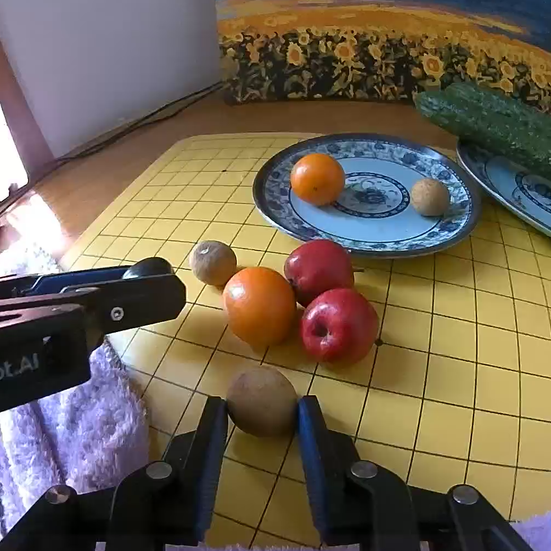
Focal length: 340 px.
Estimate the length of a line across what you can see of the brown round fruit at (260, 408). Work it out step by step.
Actual size ≈ 2.6 cm
Endpoints: (258, 437), (264, 366)
Apparent size = √((264 − 258)² + (437 − 366)²) = 71 px
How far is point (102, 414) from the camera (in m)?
0.135
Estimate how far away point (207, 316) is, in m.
0.169
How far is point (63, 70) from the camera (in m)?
0.341
